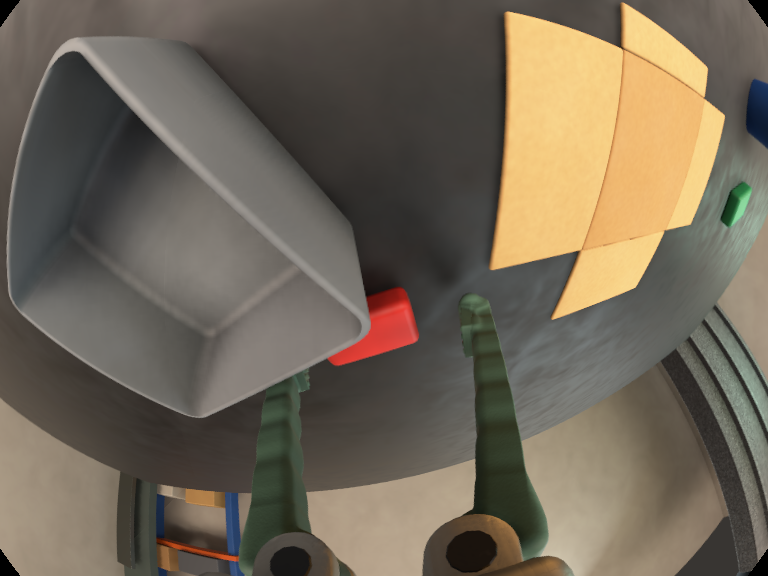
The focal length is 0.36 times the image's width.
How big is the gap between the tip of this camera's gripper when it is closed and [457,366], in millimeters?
111

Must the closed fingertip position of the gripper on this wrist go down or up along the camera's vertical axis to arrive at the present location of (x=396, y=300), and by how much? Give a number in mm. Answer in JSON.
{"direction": "up", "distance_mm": 20}

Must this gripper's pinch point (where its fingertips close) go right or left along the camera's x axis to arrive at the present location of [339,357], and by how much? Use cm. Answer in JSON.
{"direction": "left", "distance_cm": 2.6}

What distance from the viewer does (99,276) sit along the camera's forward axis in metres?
0.093

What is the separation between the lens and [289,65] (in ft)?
0.242

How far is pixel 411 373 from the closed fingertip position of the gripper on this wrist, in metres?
0.084

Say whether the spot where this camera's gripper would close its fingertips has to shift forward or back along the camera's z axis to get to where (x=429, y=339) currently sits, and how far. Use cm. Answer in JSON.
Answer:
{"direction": "forward", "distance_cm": 3.2}

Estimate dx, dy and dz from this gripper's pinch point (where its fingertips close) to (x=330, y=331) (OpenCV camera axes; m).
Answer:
(-0.017, -0.012, -0.076)

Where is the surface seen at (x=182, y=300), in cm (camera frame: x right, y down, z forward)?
(-11.5, 0.7, 13.1)

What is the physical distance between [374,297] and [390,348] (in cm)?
3.7

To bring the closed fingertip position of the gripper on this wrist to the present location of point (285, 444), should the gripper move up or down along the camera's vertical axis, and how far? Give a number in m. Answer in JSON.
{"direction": "down", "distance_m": 0.023}

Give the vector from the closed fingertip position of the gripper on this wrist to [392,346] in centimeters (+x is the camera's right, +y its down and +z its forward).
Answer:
(0.7, 0.9, -0.3)

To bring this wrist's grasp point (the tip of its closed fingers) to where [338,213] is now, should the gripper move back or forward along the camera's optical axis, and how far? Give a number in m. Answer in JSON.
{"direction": "back", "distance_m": 0.060}

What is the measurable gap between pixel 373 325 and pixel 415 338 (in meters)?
0.032

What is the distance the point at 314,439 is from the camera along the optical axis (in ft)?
1.066

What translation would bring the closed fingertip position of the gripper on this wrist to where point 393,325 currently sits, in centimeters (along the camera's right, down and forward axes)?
(0.7, -0.6, -1.7)

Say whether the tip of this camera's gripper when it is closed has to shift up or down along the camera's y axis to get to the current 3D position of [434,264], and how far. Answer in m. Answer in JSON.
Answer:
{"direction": "up", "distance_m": 0.040}

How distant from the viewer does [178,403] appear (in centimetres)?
10.9

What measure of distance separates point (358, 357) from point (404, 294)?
51 mm

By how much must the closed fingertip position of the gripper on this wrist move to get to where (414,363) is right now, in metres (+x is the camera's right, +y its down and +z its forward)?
(0.027, 0.035, 0.053)
